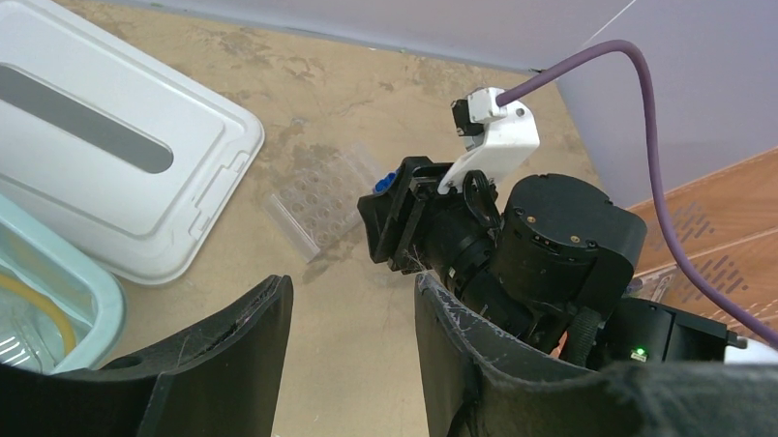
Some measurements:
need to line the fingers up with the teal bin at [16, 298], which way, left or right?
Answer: left
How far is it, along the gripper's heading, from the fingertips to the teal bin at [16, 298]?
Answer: 70 mm
